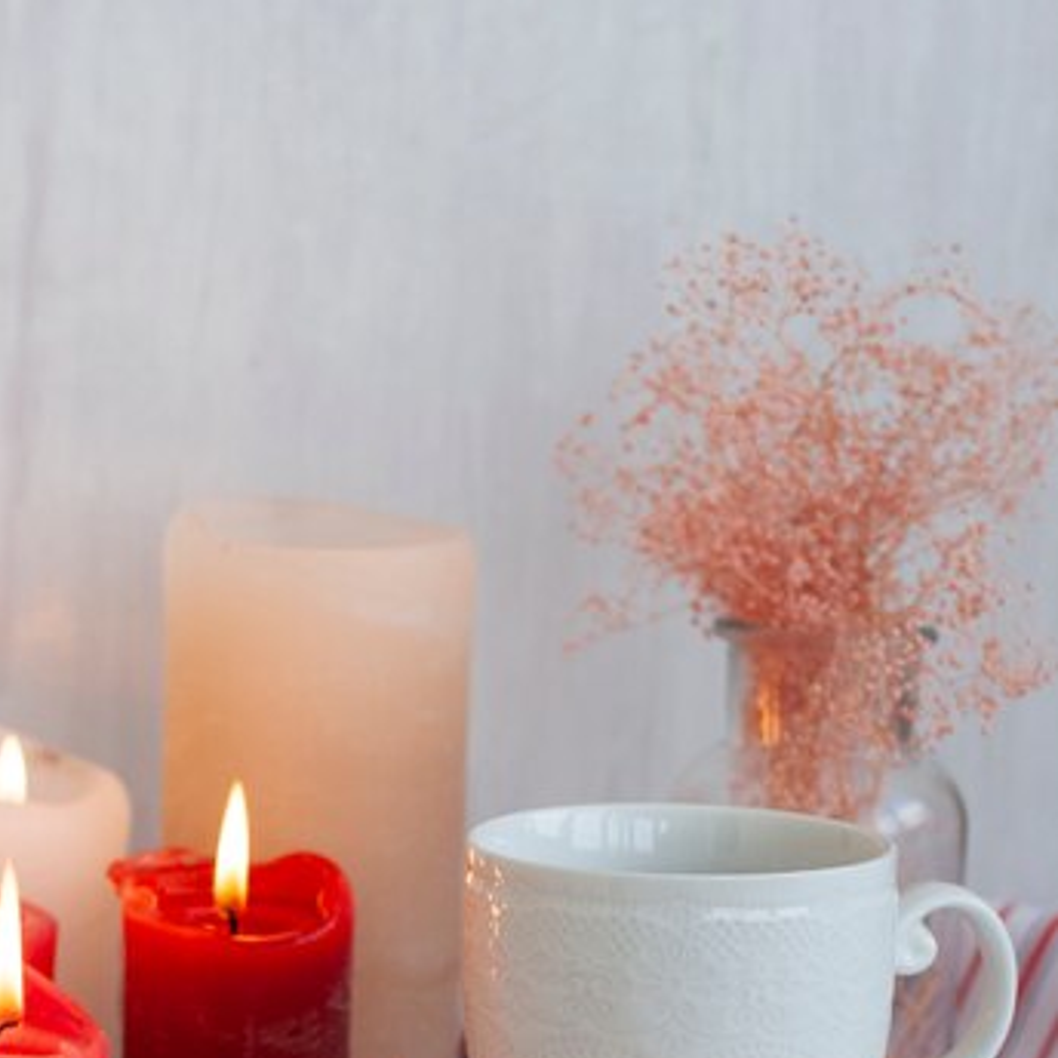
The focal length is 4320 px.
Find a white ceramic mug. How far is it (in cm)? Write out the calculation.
Position in the image: (699, 1004)
Opposite edges: (472, 1022), (1013, 979)
Size in pixels = √((1013 − 472)² + (1022 − 979)²) = 543 px
Actual size ≈ 11.5 cm
Depth = focal length × actual size / size in pixels = 4320 × 11.5 / 543 = 91.5 cm
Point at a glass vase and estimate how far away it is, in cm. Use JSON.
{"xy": [859, 776], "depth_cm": 106.4}
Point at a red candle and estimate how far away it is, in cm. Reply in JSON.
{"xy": [232, 1041], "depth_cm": 100.6}
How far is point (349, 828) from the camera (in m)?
1.092
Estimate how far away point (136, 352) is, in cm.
120.3
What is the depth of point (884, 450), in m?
1.066
